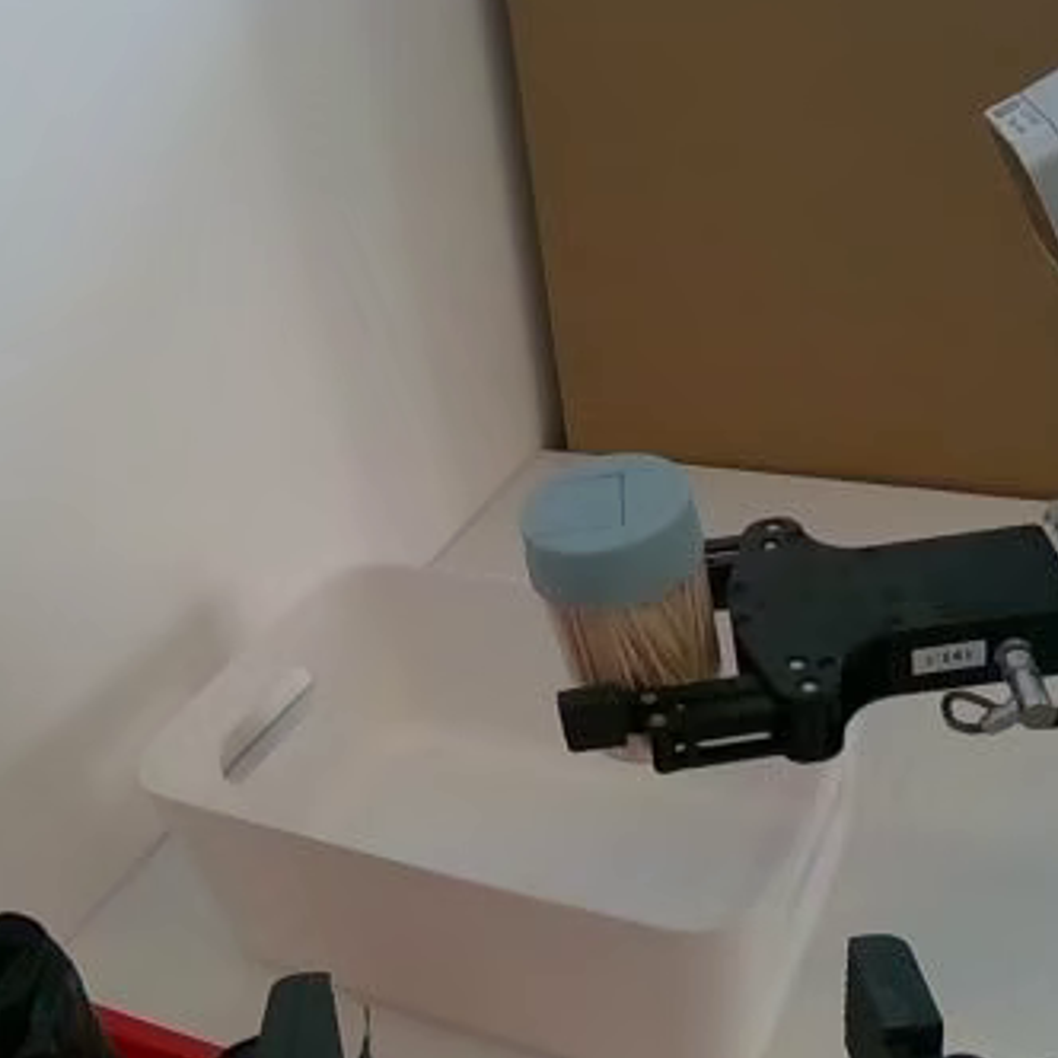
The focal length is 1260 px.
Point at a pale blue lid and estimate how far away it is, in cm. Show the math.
Location: (610, 530)
Opposite edges: (527, 554), (694, 512)
Span in pixels = sqrt((694 - 527)**2 + (554 - 512)**2) = 172 px
True span ~ 4.7 cm
Depth = focal length * true span / span in pixels = 1260 * 4.7 / 172 = 34.4 cm
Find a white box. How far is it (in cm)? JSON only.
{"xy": [384, 807], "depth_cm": 68.8}
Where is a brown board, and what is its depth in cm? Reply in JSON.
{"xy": [772, 30], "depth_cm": 77.2}
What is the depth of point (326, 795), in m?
0.69
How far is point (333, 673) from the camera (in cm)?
68.9
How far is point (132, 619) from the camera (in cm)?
65.9
